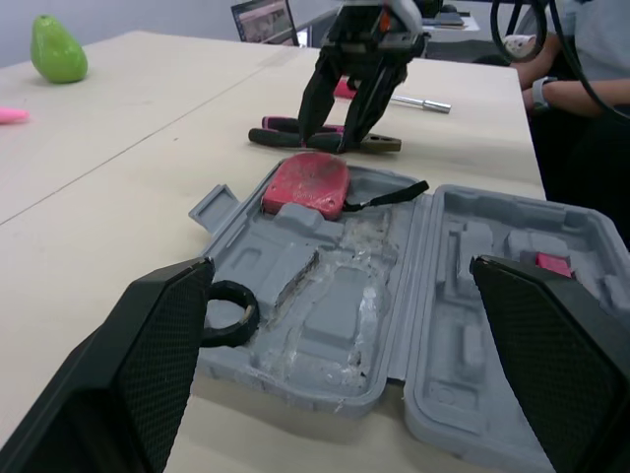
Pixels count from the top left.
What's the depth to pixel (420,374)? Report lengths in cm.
17.2 cm.
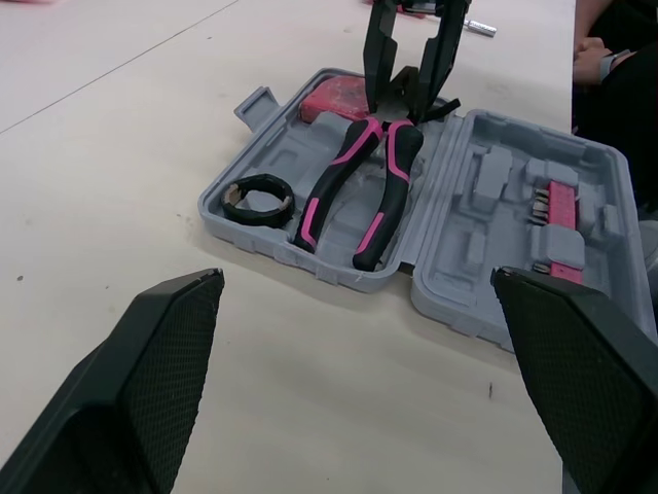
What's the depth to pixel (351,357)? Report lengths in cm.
19.5 cm.
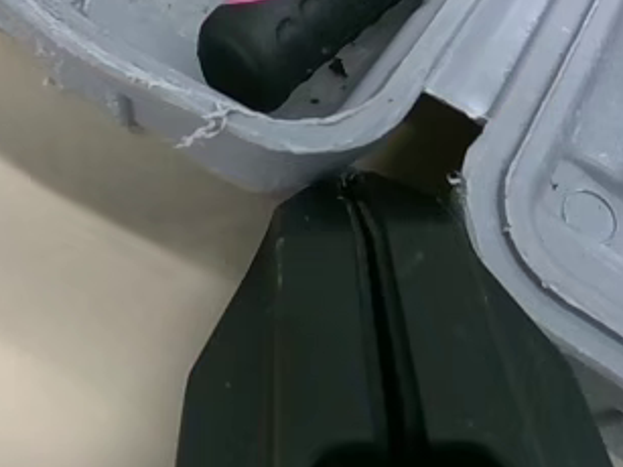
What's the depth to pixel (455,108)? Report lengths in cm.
9.0 cm.
